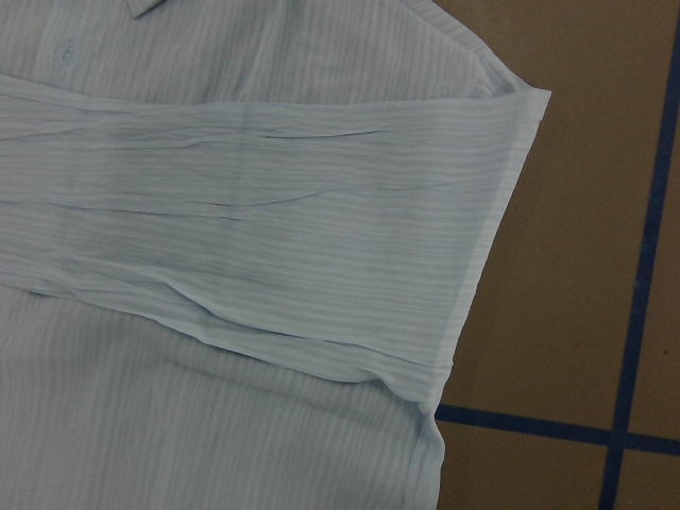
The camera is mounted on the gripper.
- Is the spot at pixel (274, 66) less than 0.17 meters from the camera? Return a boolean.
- false
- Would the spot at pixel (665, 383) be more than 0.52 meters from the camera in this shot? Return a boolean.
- false
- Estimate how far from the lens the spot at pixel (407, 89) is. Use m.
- roughly 0.294 meters
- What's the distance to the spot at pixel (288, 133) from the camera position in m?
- roughly 0.290 meters
